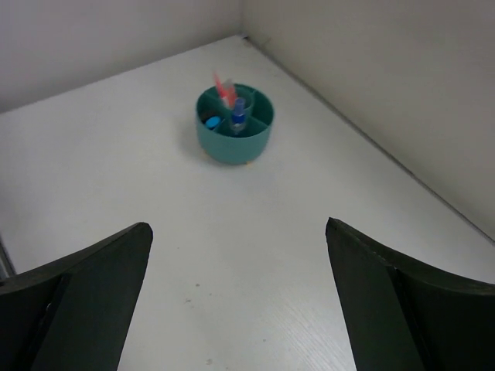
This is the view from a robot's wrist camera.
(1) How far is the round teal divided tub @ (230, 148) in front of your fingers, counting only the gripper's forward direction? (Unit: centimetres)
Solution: 32.8 centimetres
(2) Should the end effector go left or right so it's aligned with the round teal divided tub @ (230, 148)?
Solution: left
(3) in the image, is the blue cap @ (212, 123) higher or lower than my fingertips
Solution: higher
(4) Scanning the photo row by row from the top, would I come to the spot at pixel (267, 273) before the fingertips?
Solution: no
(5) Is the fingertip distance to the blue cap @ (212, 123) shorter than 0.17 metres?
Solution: no
